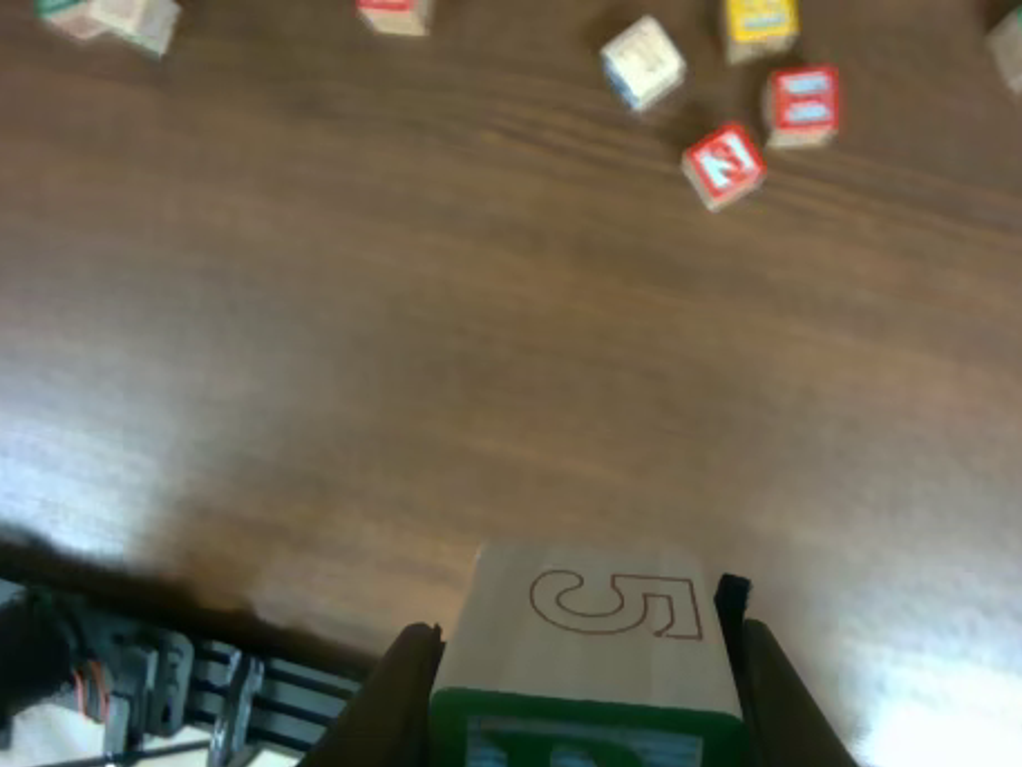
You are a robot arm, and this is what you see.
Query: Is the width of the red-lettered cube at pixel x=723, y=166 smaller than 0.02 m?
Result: Nope.
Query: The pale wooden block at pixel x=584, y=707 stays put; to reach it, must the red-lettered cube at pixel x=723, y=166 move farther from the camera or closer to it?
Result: closer
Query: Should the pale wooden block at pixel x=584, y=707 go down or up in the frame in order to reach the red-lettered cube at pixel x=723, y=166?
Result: up
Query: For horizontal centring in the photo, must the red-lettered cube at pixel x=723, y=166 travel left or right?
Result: left
